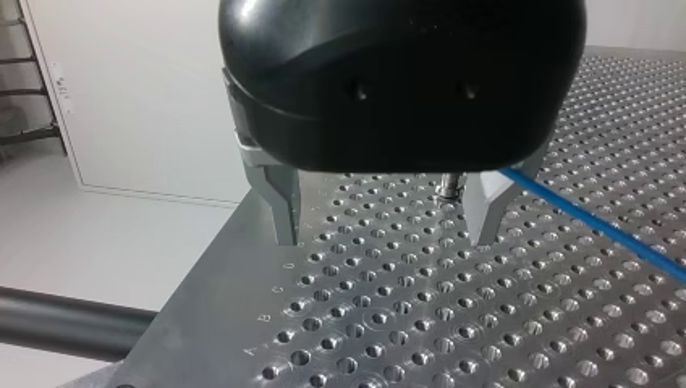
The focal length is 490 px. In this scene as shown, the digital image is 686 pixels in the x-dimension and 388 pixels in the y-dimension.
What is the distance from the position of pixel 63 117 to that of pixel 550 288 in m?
1.615

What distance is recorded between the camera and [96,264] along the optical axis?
1.308 metres

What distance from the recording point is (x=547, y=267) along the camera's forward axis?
10.58 inches

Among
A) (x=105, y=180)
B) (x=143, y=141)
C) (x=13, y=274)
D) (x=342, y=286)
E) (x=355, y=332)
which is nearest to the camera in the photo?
(x=355, y=332)

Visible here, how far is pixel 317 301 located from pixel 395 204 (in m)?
0.104

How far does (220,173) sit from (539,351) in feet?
4.543

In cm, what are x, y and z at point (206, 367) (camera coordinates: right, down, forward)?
(-5.9, 6.6, 20.5)

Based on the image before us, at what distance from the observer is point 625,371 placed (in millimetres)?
209

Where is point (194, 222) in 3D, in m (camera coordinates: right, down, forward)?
(-0.464, 0.039, 1.486)

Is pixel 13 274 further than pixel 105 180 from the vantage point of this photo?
No

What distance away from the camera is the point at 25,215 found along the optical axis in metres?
1.495

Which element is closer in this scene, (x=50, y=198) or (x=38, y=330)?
(x=38, y=330)

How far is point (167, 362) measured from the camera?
0.678 ft

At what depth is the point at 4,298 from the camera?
27.1cm

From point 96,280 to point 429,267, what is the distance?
1.210 m

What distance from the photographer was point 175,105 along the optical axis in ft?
4.627

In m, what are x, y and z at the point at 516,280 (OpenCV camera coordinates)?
(0.088, 0.037, 0.258)

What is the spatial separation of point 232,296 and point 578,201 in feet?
0.768

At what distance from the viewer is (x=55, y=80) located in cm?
144.1

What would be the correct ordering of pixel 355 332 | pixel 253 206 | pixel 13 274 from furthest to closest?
pixel 13 274
pixel 253 206
pixel 355 332

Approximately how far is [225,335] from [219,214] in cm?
135.6

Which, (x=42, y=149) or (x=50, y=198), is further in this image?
(x=42, y=149)

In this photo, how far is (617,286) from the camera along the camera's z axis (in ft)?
0.840
